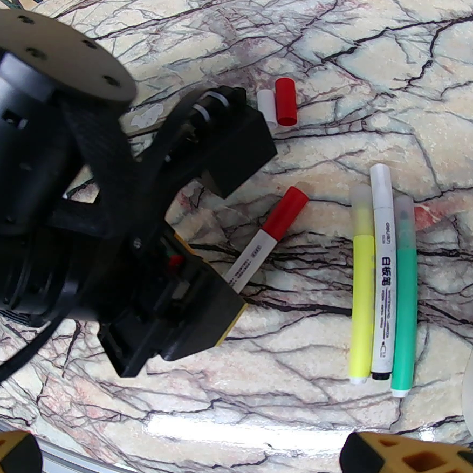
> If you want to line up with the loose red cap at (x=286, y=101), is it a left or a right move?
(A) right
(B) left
A
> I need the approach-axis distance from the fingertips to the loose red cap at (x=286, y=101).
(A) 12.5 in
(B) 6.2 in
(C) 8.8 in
C
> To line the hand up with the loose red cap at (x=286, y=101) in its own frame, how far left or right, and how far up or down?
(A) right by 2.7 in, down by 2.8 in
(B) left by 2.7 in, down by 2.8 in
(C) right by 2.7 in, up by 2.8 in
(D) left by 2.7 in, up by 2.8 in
C
